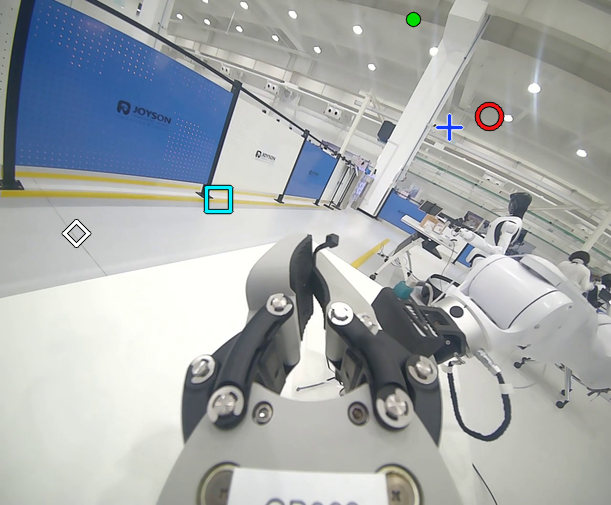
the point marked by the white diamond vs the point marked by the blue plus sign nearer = The point marked by the white diamond.
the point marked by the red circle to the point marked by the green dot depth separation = 3.1 feet.
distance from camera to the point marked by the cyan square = 8.3 feet.
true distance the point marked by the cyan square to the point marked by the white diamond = 4.7 feet.
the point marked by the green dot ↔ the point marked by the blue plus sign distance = 7.5 feet.
